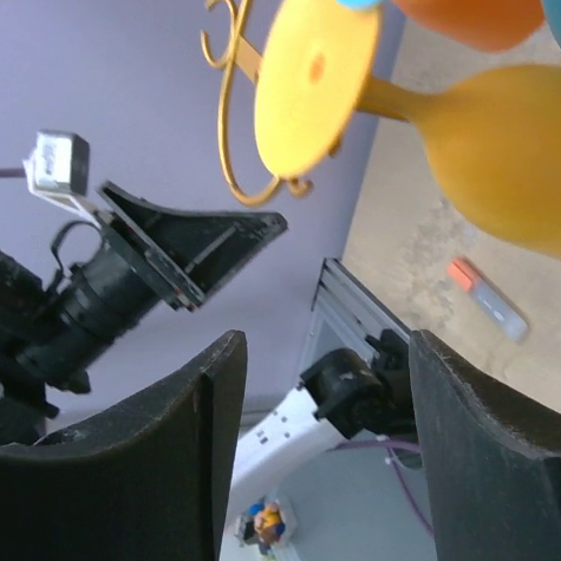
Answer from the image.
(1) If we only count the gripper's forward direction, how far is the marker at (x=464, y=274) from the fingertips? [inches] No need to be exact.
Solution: Roughly 11 in.
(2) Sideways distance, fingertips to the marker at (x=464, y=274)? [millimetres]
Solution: 142 mm right.
